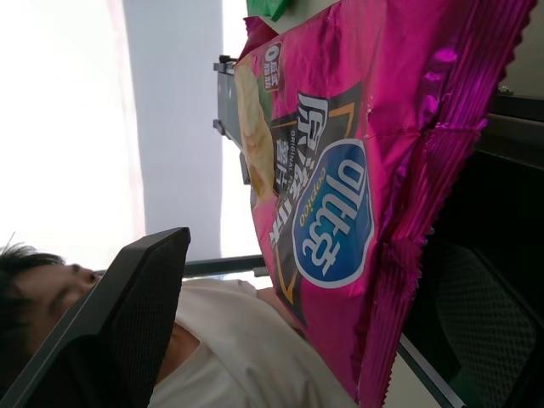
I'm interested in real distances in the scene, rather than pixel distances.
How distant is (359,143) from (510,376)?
0.183 ft

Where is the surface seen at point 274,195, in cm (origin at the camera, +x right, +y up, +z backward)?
(0.1, 0.5, -15.3)

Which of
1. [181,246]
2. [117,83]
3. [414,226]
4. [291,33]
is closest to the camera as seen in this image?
[414,226]

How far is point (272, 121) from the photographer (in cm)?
14.8

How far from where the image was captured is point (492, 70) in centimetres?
6.1

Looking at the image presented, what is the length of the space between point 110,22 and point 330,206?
833 millimetres

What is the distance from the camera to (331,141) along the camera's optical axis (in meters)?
0.096

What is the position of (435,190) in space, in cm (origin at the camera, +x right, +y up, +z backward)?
(3.3, 0.3, -6.7)

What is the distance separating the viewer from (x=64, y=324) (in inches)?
2.38

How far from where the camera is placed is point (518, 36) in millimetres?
58

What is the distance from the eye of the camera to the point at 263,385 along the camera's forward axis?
19.61 inches

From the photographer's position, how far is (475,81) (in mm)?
61

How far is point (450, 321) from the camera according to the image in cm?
7.7

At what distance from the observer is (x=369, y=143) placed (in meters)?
0.073

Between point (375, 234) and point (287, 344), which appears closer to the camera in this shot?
point (375, 234)

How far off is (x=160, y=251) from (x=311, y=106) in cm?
6.7

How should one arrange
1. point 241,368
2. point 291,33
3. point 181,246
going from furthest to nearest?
point 241,368, point 291,33, point 181,246

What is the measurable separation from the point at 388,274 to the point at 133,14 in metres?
0.848

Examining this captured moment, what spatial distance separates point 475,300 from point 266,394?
1.625ft

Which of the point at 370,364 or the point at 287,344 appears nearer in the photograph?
the point at 370,364

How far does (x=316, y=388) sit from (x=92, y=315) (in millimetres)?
545

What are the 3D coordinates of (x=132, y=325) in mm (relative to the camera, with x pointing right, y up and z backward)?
(-28, -24, -66)
